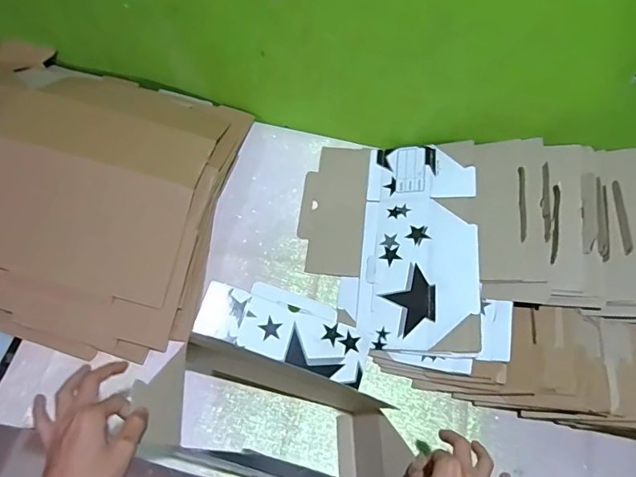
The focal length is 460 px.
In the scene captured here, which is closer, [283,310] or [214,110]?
[283,310]

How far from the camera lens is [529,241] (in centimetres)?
70.0

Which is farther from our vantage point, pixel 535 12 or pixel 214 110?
pixel 214 110

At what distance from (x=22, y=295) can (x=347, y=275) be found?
0.514m

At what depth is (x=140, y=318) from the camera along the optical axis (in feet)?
2.305

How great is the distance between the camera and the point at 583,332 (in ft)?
2.170

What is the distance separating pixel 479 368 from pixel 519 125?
1.361 feet

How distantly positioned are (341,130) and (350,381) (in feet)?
1.539

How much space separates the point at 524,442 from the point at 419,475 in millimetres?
263

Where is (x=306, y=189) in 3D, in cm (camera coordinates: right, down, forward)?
(-2.2, -9.3, 86.0)

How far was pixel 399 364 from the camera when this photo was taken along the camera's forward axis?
0.708m

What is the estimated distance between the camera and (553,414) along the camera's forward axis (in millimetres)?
657

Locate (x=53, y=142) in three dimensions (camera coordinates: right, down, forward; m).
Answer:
(-0.423, -0.154, 0.731)

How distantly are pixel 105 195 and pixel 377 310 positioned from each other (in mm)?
474

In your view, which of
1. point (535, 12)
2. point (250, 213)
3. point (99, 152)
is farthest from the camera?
point (250, 213)

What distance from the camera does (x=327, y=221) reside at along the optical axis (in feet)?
2.727

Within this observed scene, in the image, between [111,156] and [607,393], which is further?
[111,156]

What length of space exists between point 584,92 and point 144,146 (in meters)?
0.692

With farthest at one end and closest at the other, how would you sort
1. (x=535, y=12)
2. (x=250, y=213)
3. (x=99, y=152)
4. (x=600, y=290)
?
1. (x=250, y=213)
2. (x=99, y=152)
3. (x=600, y=290)
4. (x=535, y=12)

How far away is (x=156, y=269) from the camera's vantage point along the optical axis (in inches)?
27.84

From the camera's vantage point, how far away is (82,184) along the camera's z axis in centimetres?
73.4

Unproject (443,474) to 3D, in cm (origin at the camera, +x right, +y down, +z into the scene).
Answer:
(12.8, 24.1, 46.6)

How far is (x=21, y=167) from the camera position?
2.360 ft
